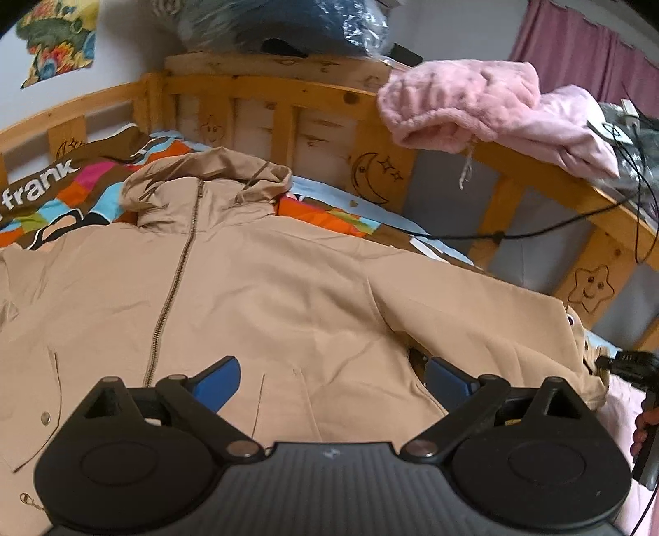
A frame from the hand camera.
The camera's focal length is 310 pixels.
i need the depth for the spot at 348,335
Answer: 31.8 centimetres
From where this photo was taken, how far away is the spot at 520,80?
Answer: 33.6 centimetres
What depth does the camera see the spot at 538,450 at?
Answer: 4.9 centimetres
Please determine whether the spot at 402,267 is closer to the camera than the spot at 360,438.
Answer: No
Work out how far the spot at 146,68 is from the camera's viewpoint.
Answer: 62.2 centimetres
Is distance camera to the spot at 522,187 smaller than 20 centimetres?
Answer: No
